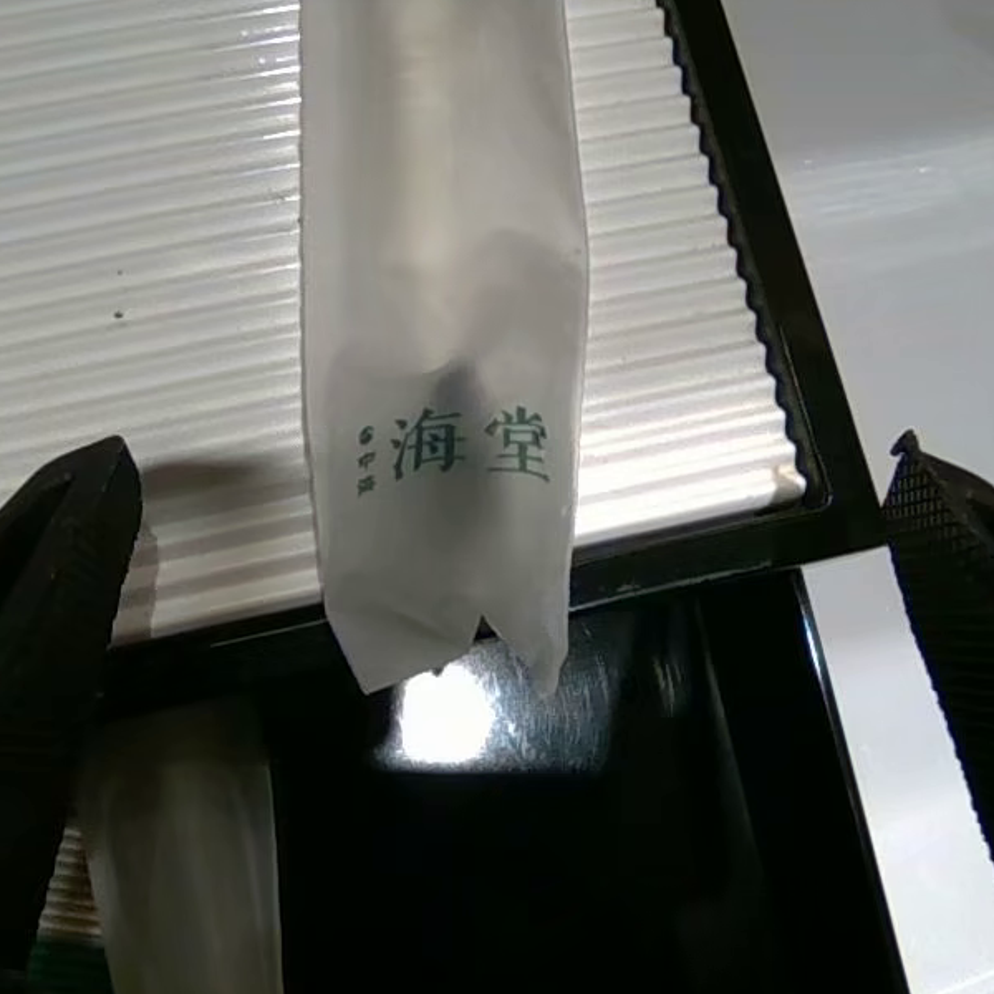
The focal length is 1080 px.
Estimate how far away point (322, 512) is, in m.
0.132
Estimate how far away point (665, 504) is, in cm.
15.3
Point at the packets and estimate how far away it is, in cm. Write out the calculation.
Position in the image: (438, 305)
Opposite edges: (302, 308), (587, 306)
Apparent span = √((587 − 302)² + (308 − 306)²) = 285 px
Actual span ≈ 3.8 cm
Distance from the camera = focal length × actual span / apparent span = 1080 × 3.8 / 285 = 14.4 cm
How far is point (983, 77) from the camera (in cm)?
34.2
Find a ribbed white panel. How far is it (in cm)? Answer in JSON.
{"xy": [25, 171], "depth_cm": 15.2}
